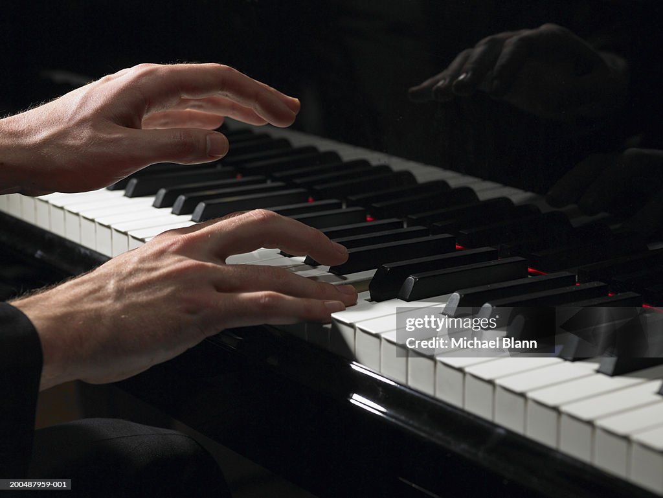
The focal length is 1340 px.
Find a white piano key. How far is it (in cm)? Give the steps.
Position in the image: (570, 394)
Opposite edges: (528, 433), (634, 376)
Size in pixels = sqrt((634 - 528)^2 + (433 - 376)^2) = 120 px
Physical size ≈ 6.0 cm
Distance = focal length * physical size / size in pixels = 1340 * 6.0 / 120 = 67.0 cm
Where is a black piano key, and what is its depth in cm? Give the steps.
Position in the image: (461, 277)
Opposite edges: (398, 291), (526, 264)
Size in pixels = sqrt((526 - 398)^2 + (291 - 264)^2) = 131 px
Physical size ≈ 8.0 cm
Distance = focal length * physical size / size in pixels = 1340 * 8.0 / 131 = 81.8 cm
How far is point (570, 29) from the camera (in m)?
0.827
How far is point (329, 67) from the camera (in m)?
1.040
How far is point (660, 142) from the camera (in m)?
0.794
